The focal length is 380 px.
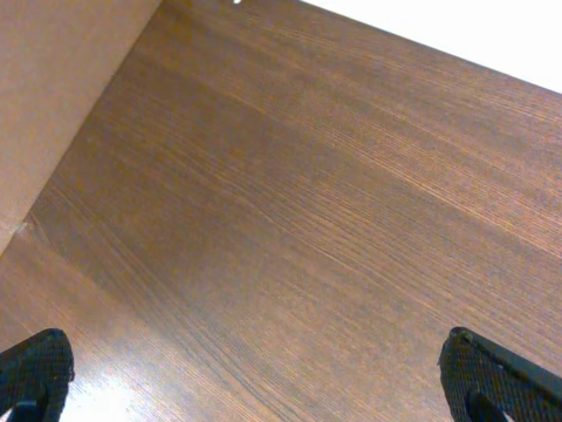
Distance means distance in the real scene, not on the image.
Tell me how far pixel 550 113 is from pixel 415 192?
5.92 inches

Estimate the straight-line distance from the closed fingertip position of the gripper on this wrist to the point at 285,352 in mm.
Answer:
313

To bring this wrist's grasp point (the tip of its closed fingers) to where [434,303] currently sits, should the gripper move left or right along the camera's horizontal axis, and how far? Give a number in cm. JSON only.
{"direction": "right", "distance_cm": 15.3}

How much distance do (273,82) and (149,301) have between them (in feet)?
0.974

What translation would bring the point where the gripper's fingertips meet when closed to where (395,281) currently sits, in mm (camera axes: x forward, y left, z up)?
(286, -118, -36)

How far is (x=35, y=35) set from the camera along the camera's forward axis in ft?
1.316

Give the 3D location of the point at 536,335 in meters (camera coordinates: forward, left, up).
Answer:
(0.347, -0.227, -0.111)

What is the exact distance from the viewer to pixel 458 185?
38.8 cm

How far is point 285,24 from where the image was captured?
18.57 inches

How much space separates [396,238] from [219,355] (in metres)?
0.221

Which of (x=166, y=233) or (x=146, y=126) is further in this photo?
(x=146, y=126)

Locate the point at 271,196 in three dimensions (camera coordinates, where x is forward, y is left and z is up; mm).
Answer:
(427, 12, 16)

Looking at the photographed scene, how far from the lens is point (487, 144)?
0.391 m

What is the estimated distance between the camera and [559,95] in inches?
15.21

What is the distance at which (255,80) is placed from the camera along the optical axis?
1.520 ft

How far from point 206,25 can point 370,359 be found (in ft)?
1.472

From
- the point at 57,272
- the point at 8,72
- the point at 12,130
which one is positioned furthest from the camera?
the point at 57,272

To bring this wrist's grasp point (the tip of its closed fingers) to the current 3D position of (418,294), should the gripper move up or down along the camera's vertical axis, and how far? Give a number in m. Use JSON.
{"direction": "down", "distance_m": 0.047}

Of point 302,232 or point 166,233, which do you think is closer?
point 302,232

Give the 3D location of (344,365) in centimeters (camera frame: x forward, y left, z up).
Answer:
(37.4, -6.2, -15.1)

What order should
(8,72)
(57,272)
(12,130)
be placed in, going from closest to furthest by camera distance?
1. (8,72)
2. (12,130)
3. (57,272)

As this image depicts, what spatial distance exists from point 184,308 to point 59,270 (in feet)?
0.600

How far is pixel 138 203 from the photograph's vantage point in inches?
18.16

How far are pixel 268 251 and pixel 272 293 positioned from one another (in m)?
0.045

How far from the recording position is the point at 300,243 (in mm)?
409

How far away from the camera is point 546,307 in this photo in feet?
1.150

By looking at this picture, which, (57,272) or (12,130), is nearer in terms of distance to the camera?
(12,130)
